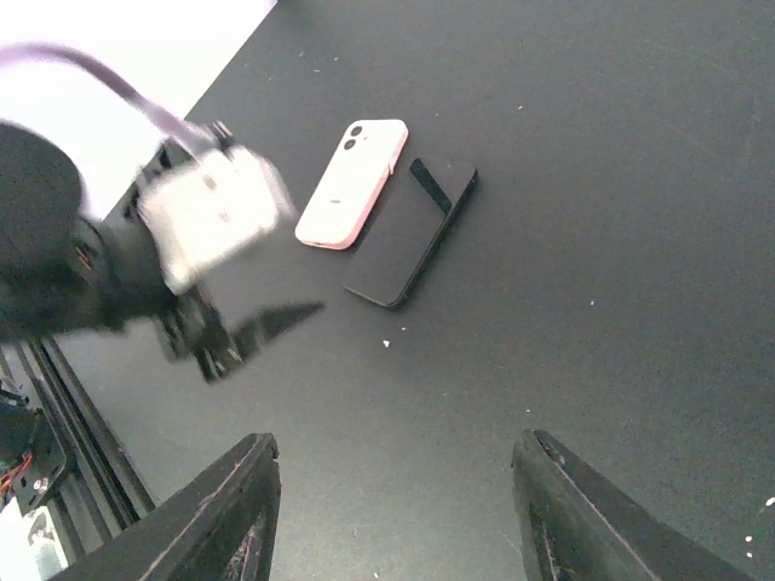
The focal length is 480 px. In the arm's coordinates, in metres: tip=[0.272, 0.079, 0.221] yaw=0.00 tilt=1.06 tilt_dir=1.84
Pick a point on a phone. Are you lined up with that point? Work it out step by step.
Phone: at (361, 164)
Going straight down, the gripper lands at: (564, 534)
Error right in the image ~ -0.134 m
Error up in the image ~ 0.338 m
Image right, in the arm's axes = (cos(yaw), sin(yaw)) = (cos(0.00), sin(0.00)) = (1.000, 0.000)
Image up, in the arm's axes = (-sin(yaw), cos(yaw)) = (0.000, 1.000)
Move = error right * image right + error up * image up = -0.134 * (1.000, 0.000) + 0.338 * (0.000, 1.000) = (-0.134, 0.338) m
Target = tip + move = (0.272, 0.079) + (-0.134, 0.338) = (0.138, 0.417) m
Length of the move = sqrt((-0.134)**2 + 0.338**2) = 0.364 m
Lined up (within 0.02 m)? 0.364 >= 0.02, so no
